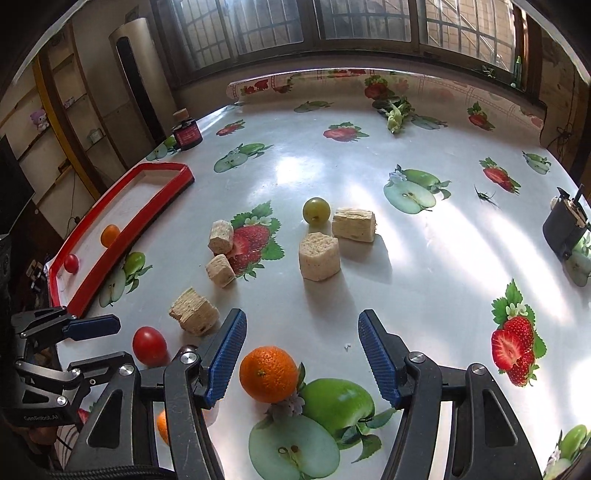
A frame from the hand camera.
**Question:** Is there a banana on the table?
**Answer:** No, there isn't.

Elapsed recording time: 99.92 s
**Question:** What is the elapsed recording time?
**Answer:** The elapsed recording time is 99.92 s.

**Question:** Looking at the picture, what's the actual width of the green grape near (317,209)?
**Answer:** About 2.6 cm.

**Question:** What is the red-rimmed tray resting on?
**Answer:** The red-rimmed tray is resting on the table.

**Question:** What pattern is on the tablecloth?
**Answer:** It has a print of strawberries and green apples with leaves.

